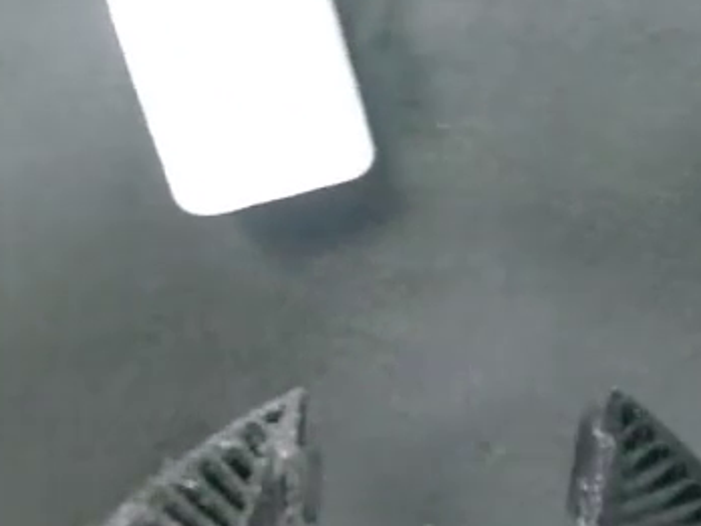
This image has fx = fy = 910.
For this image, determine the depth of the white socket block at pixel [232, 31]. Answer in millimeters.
137 mm from the camera.
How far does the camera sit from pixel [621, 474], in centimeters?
I'd say 11.1 cm.
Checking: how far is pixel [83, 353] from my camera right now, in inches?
Its depth is about 7.2 in.
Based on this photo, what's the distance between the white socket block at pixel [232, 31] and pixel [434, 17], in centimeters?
Roughly 3.8 cm in a straight line.
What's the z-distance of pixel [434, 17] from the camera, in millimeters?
Somewhere near 157 mm.
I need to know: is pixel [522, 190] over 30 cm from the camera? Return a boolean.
False
